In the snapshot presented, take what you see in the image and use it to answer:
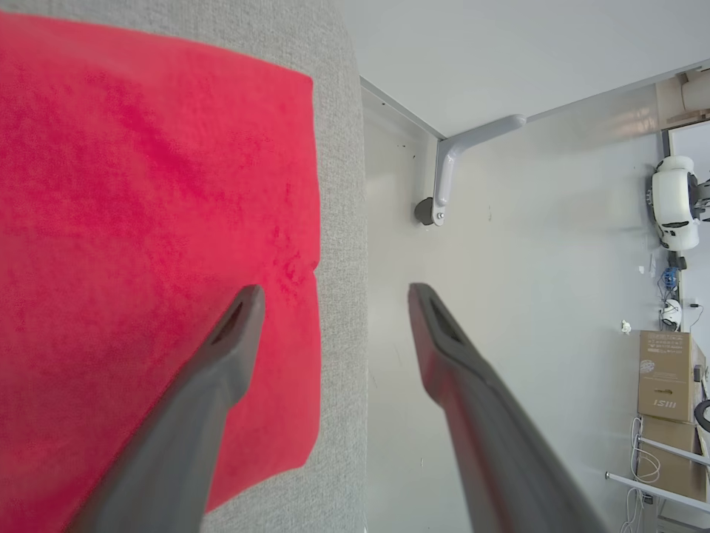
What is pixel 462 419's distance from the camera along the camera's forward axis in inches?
2.99

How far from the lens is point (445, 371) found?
0.278 feet

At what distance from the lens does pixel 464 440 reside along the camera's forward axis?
74 mm

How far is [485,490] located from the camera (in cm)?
6.5

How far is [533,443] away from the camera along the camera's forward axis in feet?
0.219

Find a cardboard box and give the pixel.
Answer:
[665,373]

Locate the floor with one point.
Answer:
[512,259]
